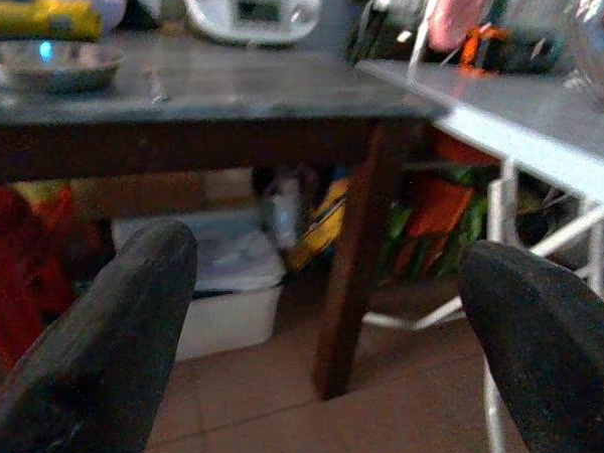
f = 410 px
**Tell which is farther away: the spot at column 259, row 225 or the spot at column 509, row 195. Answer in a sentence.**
I'd go with the spot at column 259, row 225.

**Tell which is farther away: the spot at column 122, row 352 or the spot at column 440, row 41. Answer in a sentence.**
I'd go with the spot at column 440, row 41.

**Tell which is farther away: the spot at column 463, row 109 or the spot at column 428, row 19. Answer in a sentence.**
I'd go with the spot at column 428, row 19.

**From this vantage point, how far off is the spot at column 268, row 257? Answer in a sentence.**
It's roughly 100.9cm from the lens.

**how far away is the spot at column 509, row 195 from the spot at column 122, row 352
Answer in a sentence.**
They're about 84.4cm apart.

